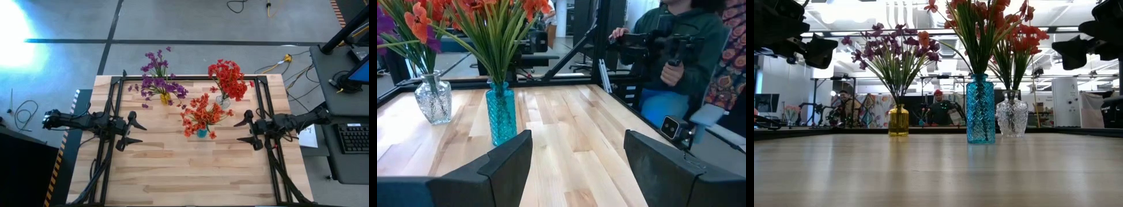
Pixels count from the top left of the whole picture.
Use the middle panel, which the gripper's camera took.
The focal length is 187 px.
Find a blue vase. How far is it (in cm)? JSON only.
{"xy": [501, 117], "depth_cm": 37.0}
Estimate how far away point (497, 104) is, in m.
0.360
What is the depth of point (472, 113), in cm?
52.4
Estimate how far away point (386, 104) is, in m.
0.549
